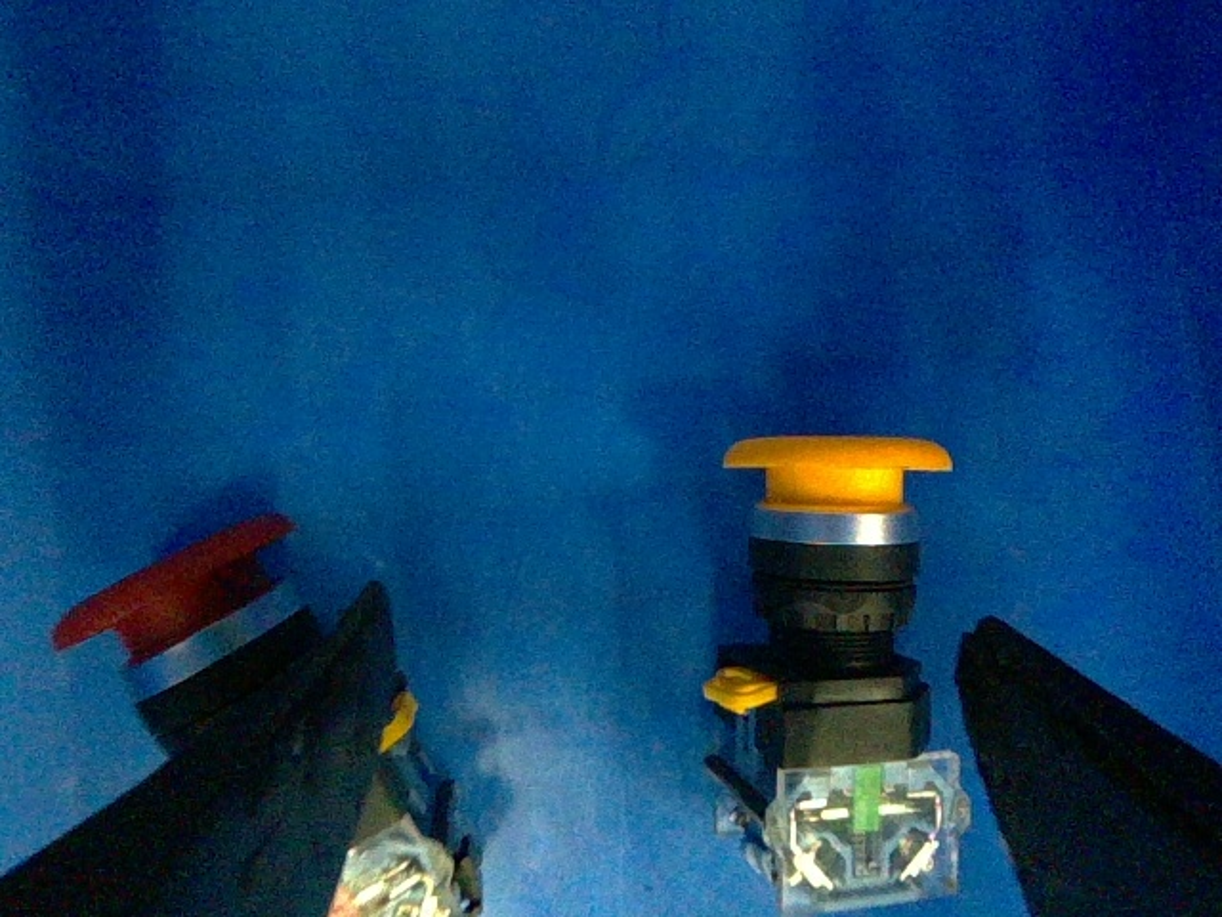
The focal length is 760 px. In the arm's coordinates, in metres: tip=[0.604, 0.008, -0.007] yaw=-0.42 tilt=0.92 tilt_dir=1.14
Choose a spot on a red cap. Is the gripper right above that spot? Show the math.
Red cap: pixel (201, 583)
Going straight down, the gripper lands at: (636, 697)
Offset right in the image ≈ -0.081 m
Offset up in the image ≈ 0.014 m
Image right, in the arm's axes = (cos(yaw), sin(yaw)) = (cos(-0.42), sin(-0.42)) = (0.913, -0.408)
Image up, in the arm's axes = (-sin(yaw), cos(yaw)) = (0.408, 0.913)
Move = offset right · image right + offset up · image up = -0.081 · (0.913, -0.408) + 0.014 · (0.408, 0.913) = (-0.068, 0.046) m
Target = tip + move = (0.604, 0.008) + (-0.068, 0.046) = (0.536, 0.054) m
Distance to move = √((-0.068)² + 0.046²) = 0.082 m
Lined up (within 0.02 m)? 0.082 ≥ 0.02, so no
